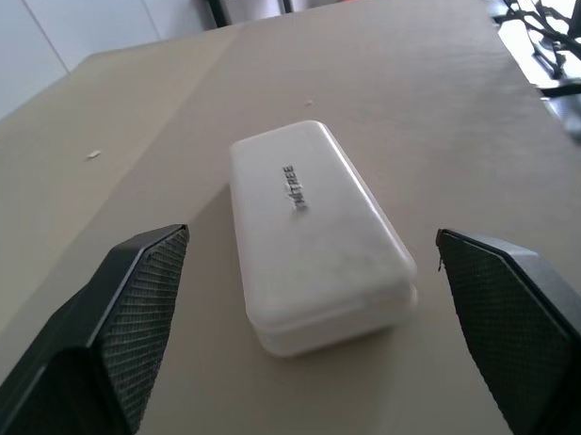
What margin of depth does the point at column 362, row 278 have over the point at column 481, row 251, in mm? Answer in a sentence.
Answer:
Depth difference is 70 mm.
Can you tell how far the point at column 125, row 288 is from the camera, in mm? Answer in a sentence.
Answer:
I'd say 65 mm.
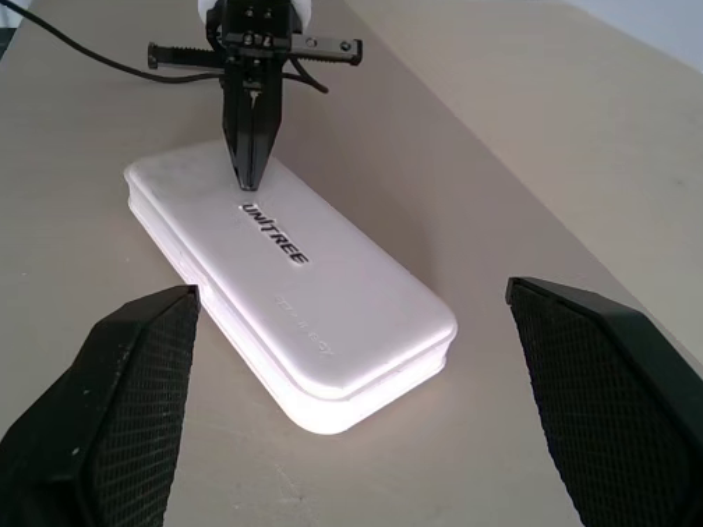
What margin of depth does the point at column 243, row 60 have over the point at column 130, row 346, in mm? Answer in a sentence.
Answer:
Depth difference is 224 mm.
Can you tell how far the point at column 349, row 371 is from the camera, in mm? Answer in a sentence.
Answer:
I'd say 221 mm.
